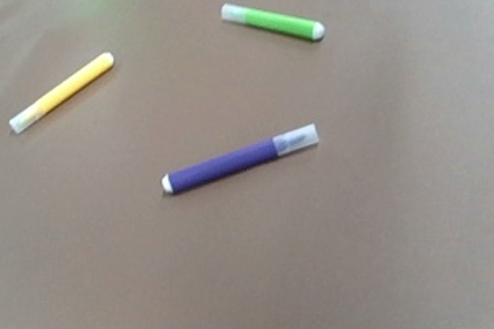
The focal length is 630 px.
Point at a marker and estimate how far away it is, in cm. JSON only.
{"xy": [302, 138], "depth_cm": 50.7}
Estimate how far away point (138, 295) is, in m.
0.454
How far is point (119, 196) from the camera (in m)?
0.536
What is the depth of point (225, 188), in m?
0.504
